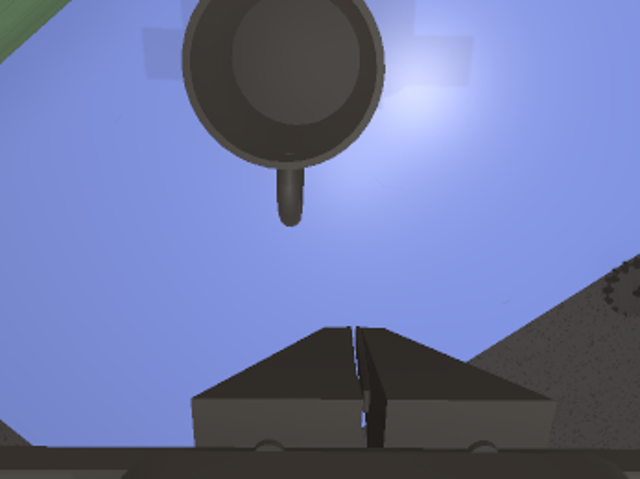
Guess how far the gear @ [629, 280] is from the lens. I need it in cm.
31.8
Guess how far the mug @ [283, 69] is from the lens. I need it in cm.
27.8
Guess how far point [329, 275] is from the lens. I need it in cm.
32.6
